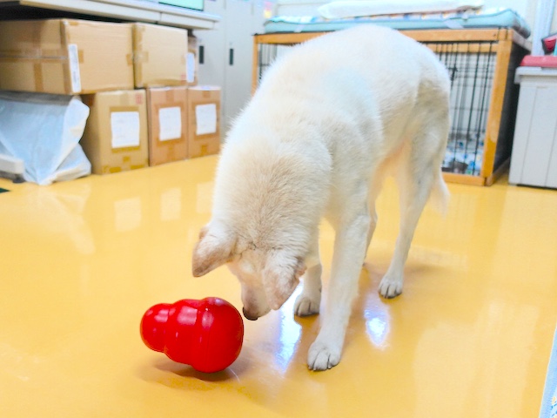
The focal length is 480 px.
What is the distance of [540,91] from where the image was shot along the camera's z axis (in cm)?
315

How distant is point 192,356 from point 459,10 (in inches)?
120

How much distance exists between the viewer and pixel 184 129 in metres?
3.66

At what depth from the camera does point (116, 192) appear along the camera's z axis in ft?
8.98

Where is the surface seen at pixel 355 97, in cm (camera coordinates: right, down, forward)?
(20, -29, 127)

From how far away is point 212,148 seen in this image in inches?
157

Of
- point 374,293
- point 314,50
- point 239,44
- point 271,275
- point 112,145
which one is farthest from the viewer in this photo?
point 239,44

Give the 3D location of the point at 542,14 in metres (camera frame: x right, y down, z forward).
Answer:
(2.12, -1.56, 3.87)

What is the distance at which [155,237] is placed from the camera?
2.08 meters

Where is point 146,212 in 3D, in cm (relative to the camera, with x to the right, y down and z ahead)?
(-66, 2, 242)

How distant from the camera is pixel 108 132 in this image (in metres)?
3.08

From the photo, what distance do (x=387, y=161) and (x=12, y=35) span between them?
2.53m

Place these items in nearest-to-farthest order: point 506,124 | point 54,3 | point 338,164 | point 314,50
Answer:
point 338,164, point 314,50, point 54,3, point 506,124

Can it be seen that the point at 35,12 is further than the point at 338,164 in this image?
Yes

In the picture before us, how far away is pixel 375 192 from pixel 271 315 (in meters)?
0.62

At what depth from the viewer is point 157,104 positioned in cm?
337

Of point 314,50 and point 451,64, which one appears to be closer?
point 314,50

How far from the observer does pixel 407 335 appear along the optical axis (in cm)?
141

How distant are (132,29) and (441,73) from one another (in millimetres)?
2234

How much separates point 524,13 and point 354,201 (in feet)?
12.0

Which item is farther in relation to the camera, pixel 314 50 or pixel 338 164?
pixel 314 50

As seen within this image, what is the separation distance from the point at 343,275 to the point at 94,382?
26.2 inches

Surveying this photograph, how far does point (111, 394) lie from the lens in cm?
110
